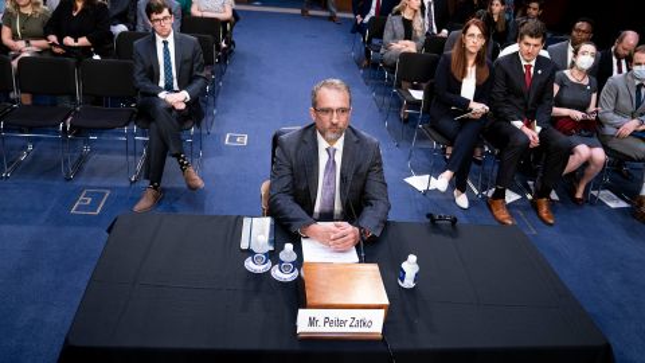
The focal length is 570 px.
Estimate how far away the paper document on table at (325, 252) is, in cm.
234.6
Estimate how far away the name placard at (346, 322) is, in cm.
187.7
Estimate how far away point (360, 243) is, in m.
2.406
